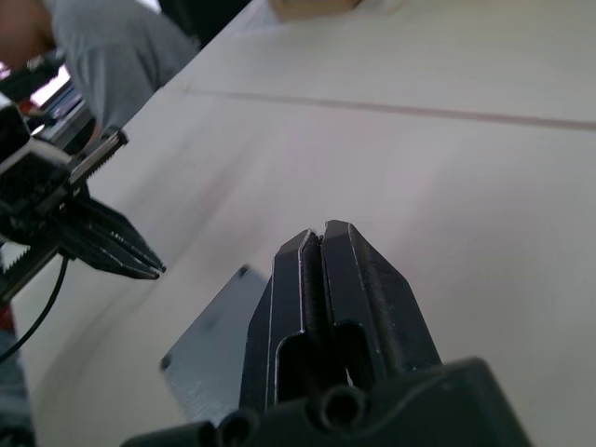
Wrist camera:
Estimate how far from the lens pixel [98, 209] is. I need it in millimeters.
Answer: I'd say 200 mm.
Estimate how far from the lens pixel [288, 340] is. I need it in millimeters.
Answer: About 64 mm from the camera.
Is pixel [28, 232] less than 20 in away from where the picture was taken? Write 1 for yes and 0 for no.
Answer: 1
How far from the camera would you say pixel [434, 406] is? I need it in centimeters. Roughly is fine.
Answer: 5 cm, roughly.
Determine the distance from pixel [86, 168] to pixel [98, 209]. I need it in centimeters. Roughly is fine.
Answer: roughly 2 cm
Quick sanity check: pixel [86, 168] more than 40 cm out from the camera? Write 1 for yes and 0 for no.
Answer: 0
